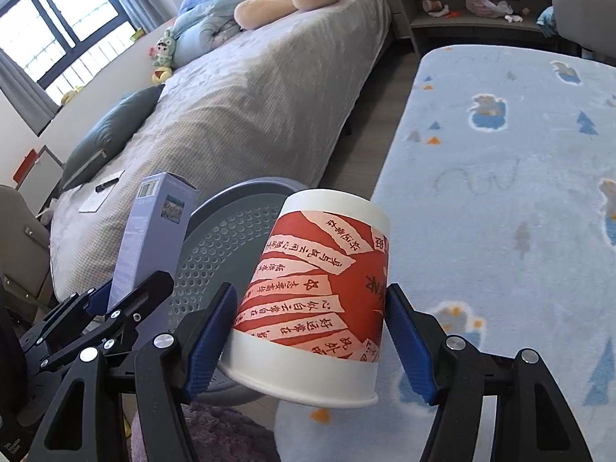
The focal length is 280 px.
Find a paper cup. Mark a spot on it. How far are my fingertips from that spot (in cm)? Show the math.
Where the fingertips would meet: pixel (312, 293), depth ≈ 12.9 cm
Paper cup: pixel (305, 333), depth ≈ 8.1 cm
Forward = object depth - fingertip depth = 8.1 - 12.9 = -4.8 cm
Right of the fingertips ≈ -0.3 cm
Down from the fingertips ≈ 0.0 cm
Distance = √(forward² + right² + down²) = √((-4.8)² + (-0.3)² + 0.0²) = 4.8 cm
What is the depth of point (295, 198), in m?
0.12
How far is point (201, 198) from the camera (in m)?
0.55
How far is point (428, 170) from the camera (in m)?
0.27
